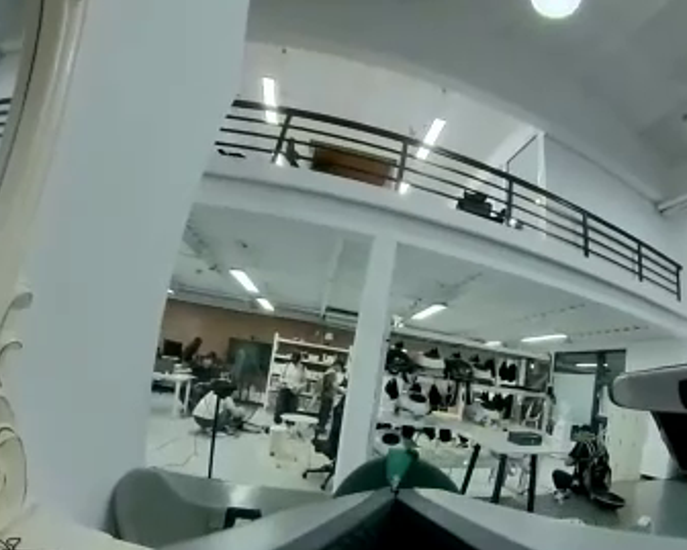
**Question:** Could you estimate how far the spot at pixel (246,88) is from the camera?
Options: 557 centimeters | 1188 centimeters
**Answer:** 557 centimeters

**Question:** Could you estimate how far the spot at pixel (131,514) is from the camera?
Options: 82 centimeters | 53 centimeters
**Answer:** 53 centimeters

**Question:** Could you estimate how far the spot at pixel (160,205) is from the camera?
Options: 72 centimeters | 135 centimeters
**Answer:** 72 centimeters

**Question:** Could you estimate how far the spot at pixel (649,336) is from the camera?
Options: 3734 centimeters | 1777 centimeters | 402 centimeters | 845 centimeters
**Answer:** 402 centimeters

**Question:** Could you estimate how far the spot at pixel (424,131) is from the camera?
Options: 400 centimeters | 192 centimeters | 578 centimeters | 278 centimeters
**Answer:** 578 centimeters

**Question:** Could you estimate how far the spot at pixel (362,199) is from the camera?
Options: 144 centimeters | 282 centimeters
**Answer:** 282 centimeters

